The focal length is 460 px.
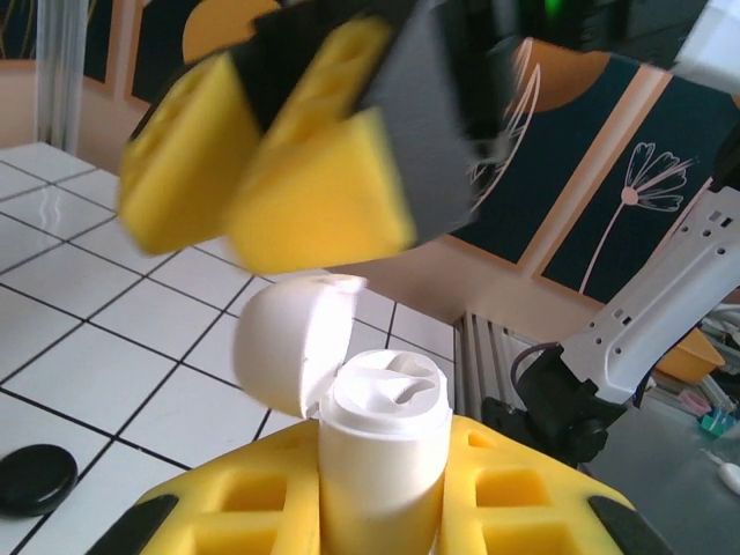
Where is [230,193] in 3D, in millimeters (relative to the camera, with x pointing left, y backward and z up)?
(43, -144, 27)

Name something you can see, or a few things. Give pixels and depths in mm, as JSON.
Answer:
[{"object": "black disc", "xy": [35, 478], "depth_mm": 298}, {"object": "case", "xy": [382, 445], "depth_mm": 64}]

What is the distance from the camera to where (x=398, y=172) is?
9.8cm

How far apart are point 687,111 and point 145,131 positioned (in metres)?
0.70

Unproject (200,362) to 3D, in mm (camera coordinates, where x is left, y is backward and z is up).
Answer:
(168, -457, -83)

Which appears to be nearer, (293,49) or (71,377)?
(293,49)

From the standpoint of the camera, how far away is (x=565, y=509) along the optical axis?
60 millimetres

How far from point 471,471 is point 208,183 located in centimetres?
10.9

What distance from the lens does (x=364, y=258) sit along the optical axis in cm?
10.4

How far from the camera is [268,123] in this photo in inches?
6.09

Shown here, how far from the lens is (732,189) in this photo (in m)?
0.35

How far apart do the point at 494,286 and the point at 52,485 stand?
629 mm

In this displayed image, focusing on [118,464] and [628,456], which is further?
[628,456]

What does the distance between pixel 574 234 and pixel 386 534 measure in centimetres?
71.1

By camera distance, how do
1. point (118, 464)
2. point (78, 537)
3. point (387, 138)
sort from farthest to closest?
1. point (118, 464)
2. point (78, 537)
3. point (387, 138)

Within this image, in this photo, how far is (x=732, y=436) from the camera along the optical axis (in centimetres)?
70.6

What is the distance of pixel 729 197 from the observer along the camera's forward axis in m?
0.35

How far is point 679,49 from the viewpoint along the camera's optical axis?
0.710 feet
